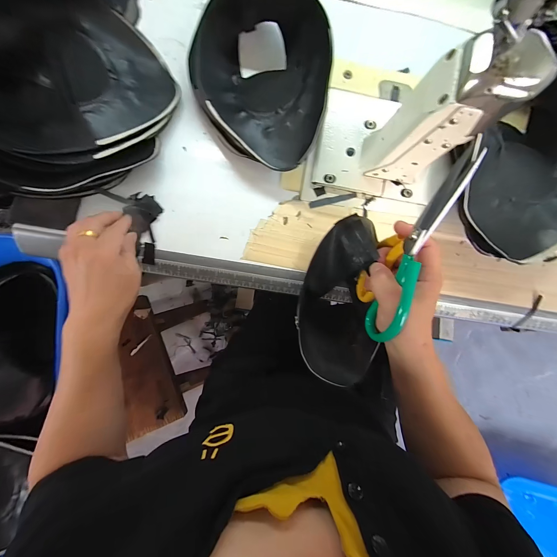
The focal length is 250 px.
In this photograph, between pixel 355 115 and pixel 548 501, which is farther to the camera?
pixel 548 501

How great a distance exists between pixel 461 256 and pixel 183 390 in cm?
69.1

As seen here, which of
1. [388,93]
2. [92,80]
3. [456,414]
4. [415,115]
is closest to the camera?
[415,115]

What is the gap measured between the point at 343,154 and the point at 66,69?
1.147ft

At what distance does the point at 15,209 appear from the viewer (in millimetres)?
323

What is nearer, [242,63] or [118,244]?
[118,244]

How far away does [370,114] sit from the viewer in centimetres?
35.6

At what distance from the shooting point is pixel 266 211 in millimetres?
358

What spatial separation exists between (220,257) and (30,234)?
24.7cm

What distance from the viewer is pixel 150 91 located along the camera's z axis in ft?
1.131

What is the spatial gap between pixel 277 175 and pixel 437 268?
24.0 centimetres

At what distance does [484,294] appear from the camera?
363 millimetres

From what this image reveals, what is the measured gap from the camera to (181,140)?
0.360m

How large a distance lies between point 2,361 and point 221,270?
1.176 ft

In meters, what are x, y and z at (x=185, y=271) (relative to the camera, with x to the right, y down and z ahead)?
(-0.129, -0.010, 0.351)

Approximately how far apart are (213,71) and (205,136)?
3.36 inches

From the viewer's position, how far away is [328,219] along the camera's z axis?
0.359 m

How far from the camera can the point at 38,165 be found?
0.280m

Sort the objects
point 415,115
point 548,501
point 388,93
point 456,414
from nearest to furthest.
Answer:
point 415,115 < point 456,414 < point 388,93 < point 548,501

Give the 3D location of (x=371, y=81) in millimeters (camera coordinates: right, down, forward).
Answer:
(135, -285, 370)

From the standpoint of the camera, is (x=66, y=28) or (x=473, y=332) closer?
(x=66, y=28)

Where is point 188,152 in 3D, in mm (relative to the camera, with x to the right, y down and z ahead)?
(-128, -177, 361)

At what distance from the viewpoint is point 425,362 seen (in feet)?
0.856
